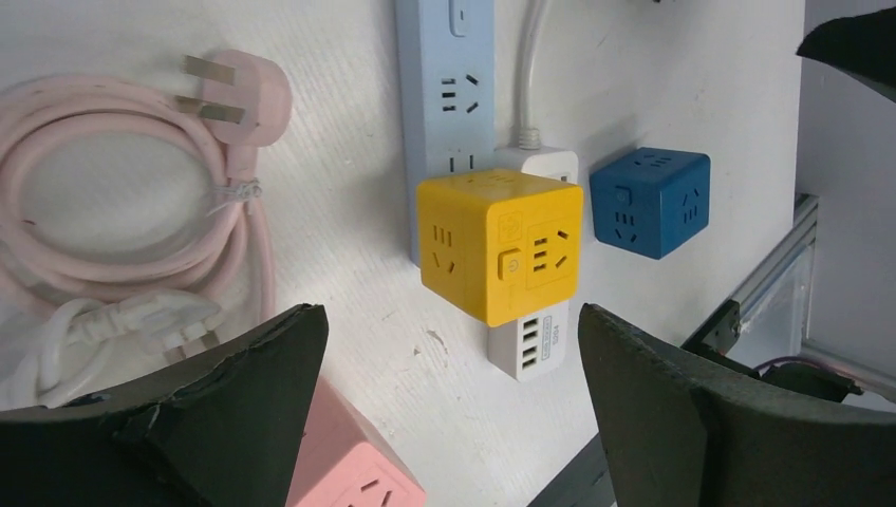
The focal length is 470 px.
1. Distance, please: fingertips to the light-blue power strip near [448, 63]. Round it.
0.14 m.
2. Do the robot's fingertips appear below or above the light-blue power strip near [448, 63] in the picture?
Below.
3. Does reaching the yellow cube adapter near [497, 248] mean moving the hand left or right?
Right.
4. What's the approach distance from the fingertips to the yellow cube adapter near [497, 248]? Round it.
0.05 m.
